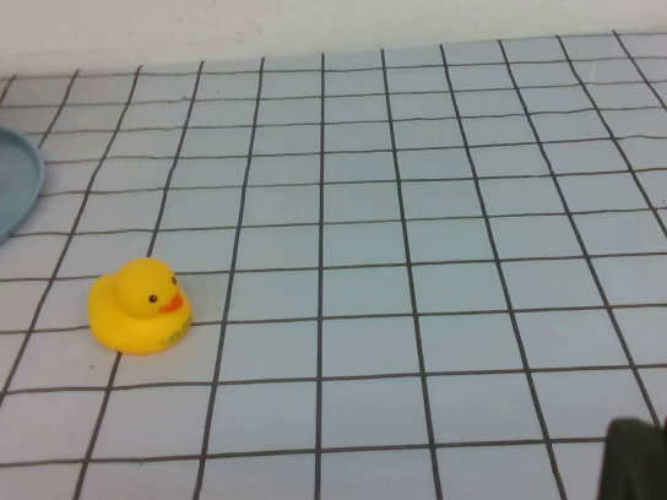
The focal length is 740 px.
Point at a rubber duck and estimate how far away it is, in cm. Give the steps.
Position in the image: (137, 305)
Edge pixels: (94, 333), (180, 288)
Apparent size = √((180 - 94)² + (333 - 288)²) = 97 px
Actual size ≈ 4.3 cm
Depth = focal length · actual size / apparent size = 740 · 4.3 / 97 = 32.8 cm
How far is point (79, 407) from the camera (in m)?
0.313
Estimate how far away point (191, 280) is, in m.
0.370
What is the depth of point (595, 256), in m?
0.379
